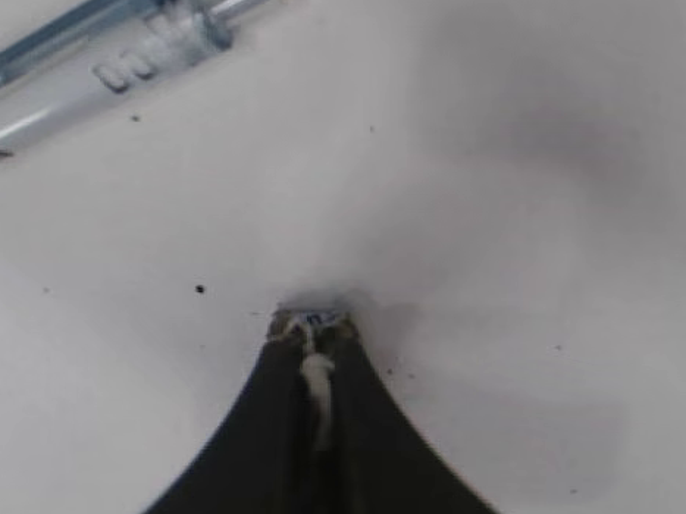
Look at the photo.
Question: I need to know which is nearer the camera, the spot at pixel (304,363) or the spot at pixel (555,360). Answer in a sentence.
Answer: The nearer one is the spot at pixel (304,363).

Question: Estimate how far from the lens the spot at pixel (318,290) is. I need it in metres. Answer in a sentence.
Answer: That's 0.13 metres.

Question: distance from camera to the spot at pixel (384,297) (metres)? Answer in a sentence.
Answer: I'd say 0.13 metres.

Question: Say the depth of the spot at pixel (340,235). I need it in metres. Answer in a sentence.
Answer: I'd say 0.13 metres.

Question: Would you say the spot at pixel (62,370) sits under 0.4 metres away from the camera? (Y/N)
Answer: Y.

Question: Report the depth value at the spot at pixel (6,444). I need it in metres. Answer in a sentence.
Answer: I'd say 0.16 metres.

